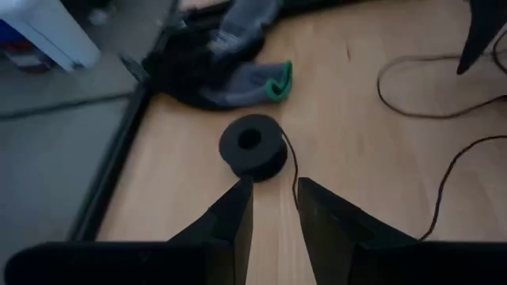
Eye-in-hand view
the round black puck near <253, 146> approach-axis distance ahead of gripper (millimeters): 155
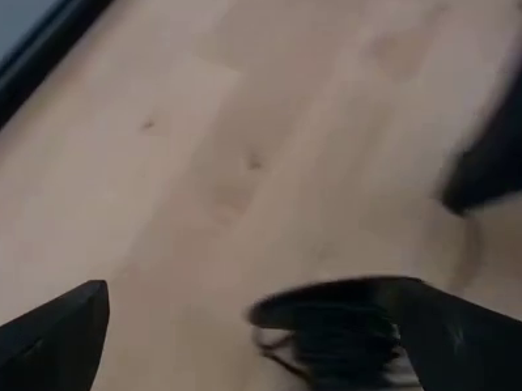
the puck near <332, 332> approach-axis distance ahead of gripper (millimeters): 61
